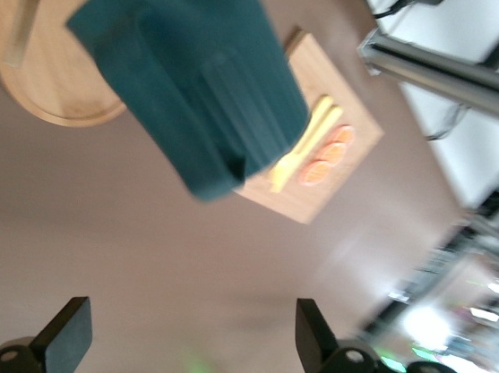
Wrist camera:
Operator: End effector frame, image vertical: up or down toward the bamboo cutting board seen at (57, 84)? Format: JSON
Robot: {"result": "up"}
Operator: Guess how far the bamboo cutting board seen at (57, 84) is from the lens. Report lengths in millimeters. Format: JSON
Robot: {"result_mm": 333}
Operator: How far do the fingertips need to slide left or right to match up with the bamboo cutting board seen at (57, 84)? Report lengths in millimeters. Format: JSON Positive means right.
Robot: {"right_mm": -142}
